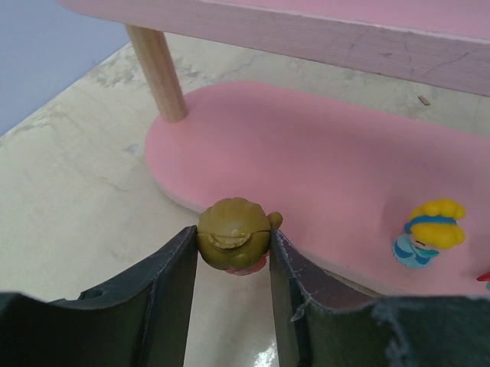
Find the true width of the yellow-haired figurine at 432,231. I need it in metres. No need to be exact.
0.03
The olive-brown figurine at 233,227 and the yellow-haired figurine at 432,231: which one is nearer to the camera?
olive-brown figurine
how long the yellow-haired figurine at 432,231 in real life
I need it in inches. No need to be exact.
2
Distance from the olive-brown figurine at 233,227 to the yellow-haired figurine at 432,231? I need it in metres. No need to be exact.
0.12
